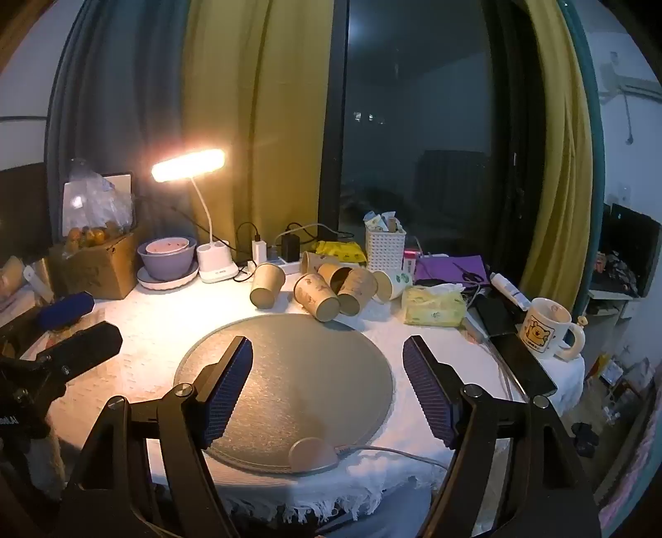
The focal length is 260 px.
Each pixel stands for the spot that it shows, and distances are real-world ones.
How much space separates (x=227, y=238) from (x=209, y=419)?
64.6 cm

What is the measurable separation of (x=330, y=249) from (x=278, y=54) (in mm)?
541

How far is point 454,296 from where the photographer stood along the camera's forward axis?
1.466 ft

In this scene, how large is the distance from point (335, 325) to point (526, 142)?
43.25 inches

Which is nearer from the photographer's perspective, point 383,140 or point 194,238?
point 194,238

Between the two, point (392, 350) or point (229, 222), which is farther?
point (229, 222)

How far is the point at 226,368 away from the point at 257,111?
24.66 inches

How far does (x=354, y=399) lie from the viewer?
301 millimetres

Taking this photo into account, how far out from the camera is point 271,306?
19.95 inches

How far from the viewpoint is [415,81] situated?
27.46 inches

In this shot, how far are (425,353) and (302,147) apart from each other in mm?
610

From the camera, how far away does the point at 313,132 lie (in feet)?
1.871

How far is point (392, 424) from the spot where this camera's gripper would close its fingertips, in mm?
218

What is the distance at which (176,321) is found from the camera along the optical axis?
1.409 feet

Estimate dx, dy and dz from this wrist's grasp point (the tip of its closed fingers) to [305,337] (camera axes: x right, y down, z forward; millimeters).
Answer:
(-40, 77, 292)

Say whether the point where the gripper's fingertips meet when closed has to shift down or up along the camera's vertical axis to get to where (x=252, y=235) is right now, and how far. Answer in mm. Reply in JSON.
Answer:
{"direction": "up", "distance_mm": 133}

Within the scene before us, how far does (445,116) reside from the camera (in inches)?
31.07

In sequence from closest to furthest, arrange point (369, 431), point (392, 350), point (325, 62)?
point (369, 431), point (392, 350), point (325, 62)

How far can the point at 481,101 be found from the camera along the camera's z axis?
808 millimetres

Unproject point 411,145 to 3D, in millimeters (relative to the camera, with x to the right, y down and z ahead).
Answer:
(295, -439, 785)

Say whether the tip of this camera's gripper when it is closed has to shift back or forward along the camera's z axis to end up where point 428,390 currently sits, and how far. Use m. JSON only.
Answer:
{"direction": "back", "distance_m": 0.046}

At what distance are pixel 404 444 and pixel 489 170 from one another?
1195mm

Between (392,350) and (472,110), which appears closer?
(392,350)

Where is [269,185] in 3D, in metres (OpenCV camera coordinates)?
(-0.150, -0.221, 0.621)

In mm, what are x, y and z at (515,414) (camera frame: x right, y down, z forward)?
(61, 46, 56)

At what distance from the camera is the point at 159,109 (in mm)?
455

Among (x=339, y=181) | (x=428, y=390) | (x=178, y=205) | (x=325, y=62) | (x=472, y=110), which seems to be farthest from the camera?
(x=472, y=110)
